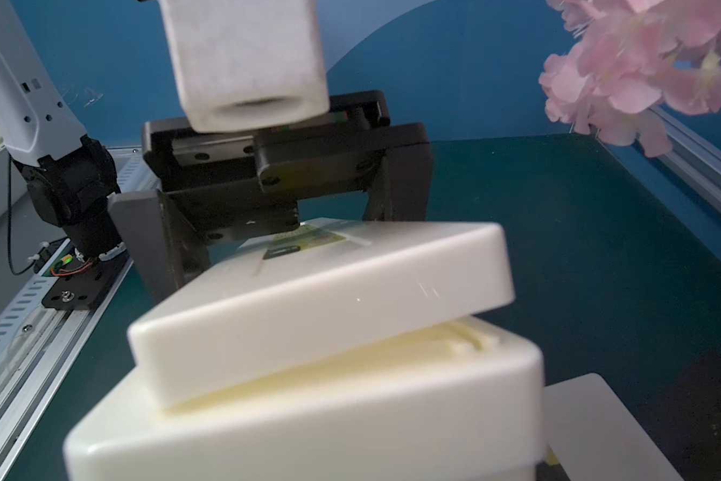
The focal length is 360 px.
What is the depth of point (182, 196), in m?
0.148
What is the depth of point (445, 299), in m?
0.061
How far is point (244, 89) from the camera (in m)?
0.076
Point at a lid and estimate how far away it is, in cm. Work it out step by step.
Position in the image: (320, 290)
Edges: (131, 346), (503, 234)
Size in the image = √((503 − 131)² + (346 − 234)²) = 388 px
True size ≈ 6.2 cm
Depth = focal length × true size / size in the image = 360 × 6.2 / 388 = 5.8 cm
